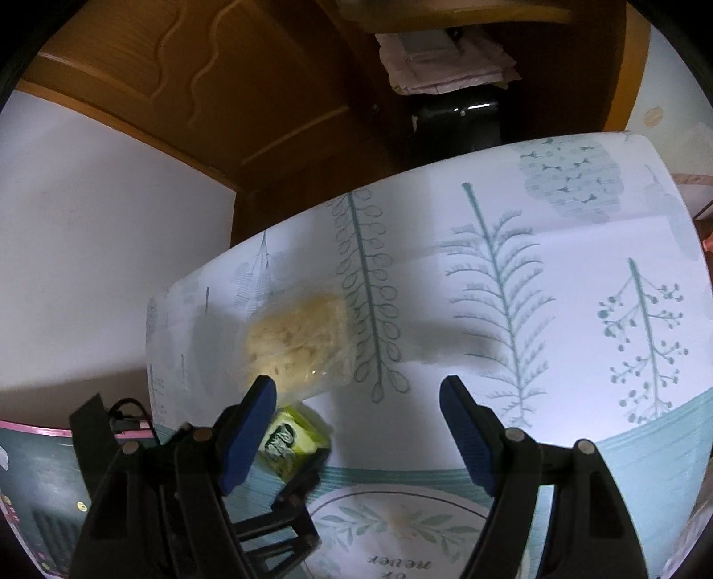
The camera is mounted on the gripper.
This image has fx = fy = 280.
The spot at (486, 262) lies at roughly 14.9 centimeters from the camera.
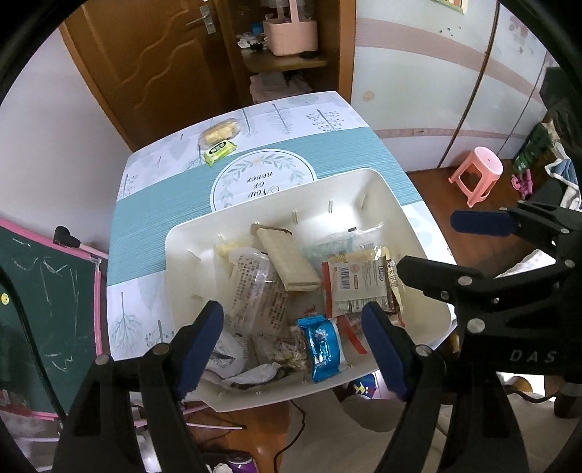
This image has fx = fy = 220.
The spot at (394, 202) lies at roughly 27.1 centimeters from the camera.
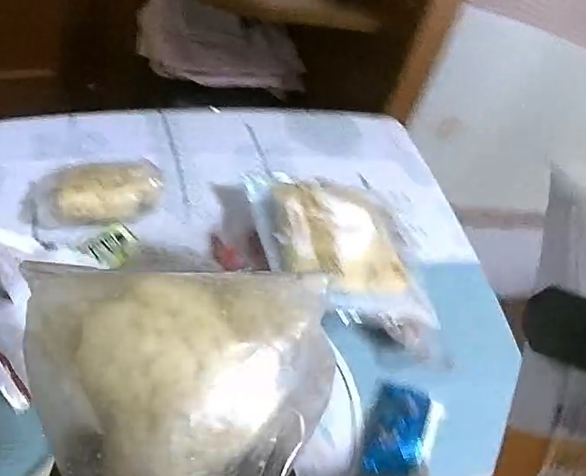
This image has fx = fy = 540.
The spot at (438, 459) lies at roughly 36.9 centimeters from the camera.
